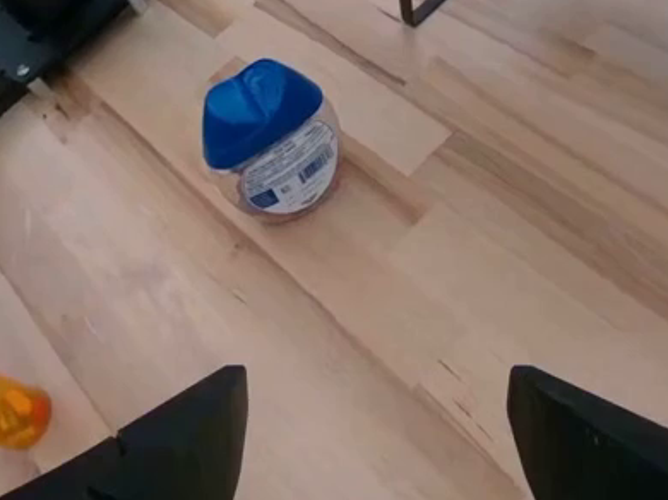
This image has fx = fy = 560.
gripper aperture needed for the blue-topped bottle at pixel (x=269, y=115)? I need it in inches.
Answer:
2.9 inches
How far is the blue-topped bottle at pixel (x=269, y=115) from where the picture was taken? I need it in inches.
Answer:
10.7 inches
